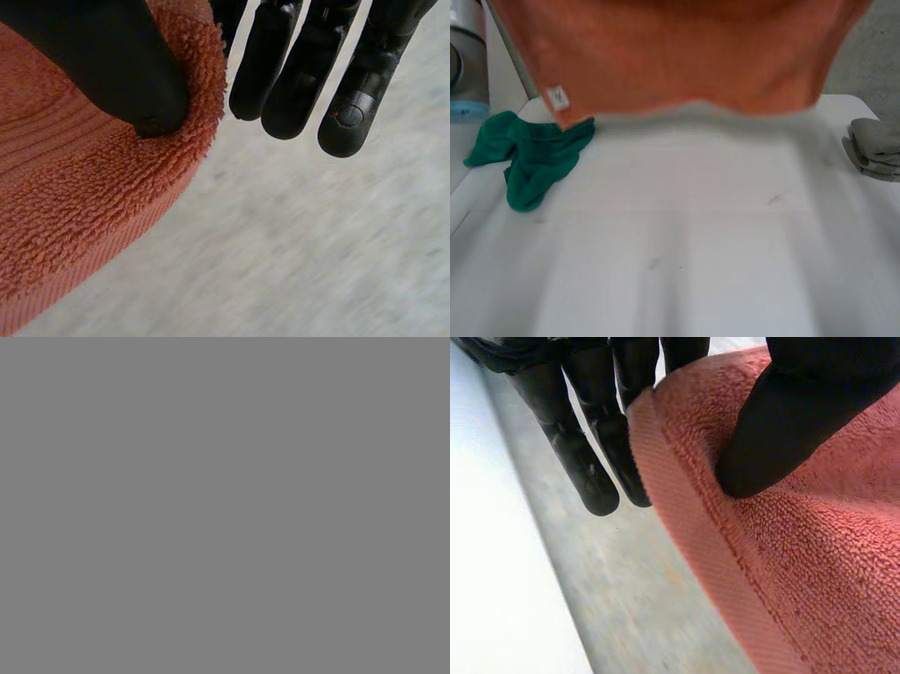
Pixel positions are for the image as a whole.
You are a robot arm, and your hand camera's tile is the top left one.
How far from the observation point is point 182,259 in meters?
0.514

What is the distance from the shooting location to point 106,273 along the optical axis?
1.597ft

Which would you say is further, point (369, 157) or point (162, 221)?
point (369, 157)

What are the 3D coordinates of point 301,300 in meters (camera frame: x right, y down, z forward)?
(0.116, 0.200, 0.545)

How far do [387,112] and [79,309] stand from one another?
1.948ft

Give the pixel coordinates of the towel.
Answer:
(39, 221)

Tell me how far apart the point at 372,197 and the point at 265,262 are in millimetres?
224

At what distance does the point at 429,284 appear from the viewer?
1.977 feet

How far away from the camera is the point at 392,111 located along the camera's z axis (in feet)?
2.117

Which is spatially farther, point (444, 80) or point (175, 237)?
point (444, 80)

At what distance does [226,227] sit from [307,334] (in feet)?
0.664

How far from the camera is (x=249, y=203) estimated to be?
0.551 metres

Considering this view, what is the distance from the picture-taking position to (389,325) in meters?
0.573

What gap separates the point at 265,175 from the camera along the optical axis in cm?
56.6

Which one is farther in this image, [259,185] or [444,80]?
[444,80]

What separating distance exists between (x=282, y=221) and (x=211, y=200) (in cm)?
11.8

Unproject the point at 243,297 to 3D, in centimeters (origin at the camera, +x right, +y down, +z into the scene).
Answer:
(2.8, 18.8, 52.6)

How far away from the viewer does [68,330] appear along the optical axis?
46.4cm
